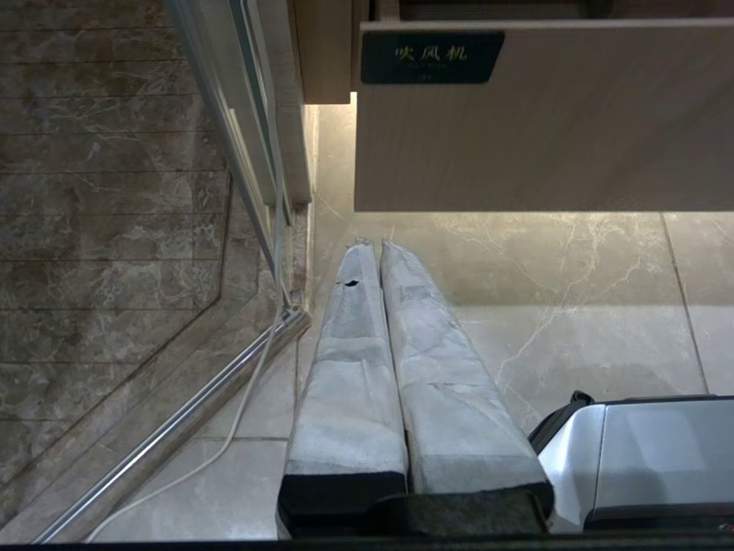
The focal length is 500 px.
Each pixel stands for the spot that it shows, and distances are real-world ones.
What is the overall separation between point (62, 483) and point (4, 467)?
7.3 centimetres

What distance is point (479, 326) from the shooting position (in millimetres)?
667

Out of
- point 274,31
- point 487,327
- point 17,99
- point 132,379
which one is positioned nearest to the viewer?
point 274,31

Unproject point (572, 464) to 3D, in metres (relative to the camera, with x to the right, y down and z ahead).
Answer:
(0.167, 0.155, 0.416)

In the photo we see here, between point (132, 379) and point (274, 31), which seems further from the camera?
point (132, 379)

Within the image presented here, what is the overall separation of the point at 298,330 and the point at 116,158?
38.2 centimetres

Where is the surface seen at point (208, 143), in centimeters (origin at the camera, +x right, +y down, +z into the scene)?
(-24.1, -20.0, 73.8)

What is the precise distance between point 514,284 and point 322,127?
1.222 feet

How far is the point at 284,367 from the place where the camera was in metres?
0.638

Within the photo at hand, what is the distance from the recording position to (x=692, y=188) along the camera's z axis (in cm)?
49.7

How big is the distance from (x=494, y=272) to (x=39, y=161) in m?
0.682

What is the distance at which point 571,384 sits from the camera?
641 millimetres

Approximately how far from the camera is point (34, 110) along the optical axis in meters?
0.738

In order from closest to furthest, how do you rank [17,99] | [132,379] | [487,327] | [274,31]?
[274,31] → [132,379] → [487,327] → [17,99]

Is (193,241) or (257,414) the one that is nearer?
(257,414)

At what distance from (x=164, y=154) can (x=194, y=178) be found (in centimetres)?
6.5

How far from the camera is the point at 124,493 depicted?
56.3 centimetres

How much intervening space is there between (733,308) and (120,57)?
3.193 feet

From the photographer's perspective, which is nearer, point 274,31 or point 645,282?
point 274,31

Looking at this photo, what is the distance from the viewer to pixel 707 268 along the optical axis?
0.703 metres

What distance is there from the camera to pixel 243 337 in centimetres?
62.9

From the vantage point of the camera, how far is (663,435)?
436mm

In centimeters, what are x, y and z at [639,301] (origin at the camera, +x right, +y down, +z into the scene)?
(36.0, 3.5, 68.3)
